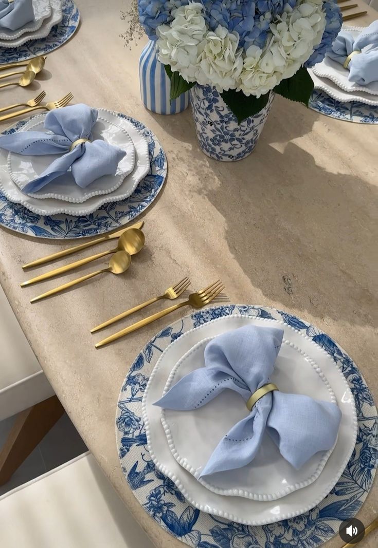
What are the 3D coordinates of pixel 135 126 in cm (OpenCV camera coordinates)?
(-11, -31, 102)

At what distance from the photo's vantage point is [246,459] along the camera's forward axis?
0.59m

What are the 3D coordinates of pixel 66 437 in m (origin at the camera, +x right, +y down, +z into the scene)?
(-0.40, 0.53, 1.60)

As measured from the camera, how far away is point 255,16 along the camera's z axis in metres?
0.70

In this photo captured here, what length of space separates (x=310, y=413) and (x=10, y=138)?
2.30 ft

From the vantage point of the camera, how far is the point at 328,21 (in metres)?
0.77

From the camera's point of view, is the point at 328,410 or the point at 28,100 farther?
the point at 28,100

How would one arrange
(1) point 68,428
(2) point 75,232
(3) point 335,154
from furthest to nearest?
(1) point 68,428
(3) point 335,154
(2) point 75,232

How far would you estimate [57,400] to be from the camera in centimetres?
140

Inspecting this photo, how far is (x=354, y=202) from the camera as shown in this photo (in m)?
0.94

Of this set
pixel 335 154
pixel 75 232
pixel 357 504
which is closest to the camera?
pixel 357 504

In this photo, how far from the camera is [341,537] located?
592mm

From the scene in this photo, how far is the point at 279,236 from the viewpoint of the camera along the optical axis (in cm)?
89

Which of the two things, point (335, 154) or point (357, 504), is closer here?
point (357, 504)

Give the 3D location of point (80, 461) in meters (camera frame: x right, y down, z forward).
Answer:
(-0.21, 0.37, 0.97)

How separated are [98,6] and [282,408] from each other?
3.84 feet

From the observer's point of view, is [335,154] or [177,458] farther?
[335,154]

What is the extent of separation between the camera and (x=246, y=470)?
0.61 meters

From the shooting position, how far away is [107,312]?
2.56 ft

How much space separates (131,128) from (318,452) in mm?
701

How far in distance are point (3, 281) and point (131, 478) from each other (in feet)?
1.28

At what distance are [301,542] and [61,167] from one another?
2.22 ft

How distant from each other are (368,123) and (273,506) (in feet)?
2.68
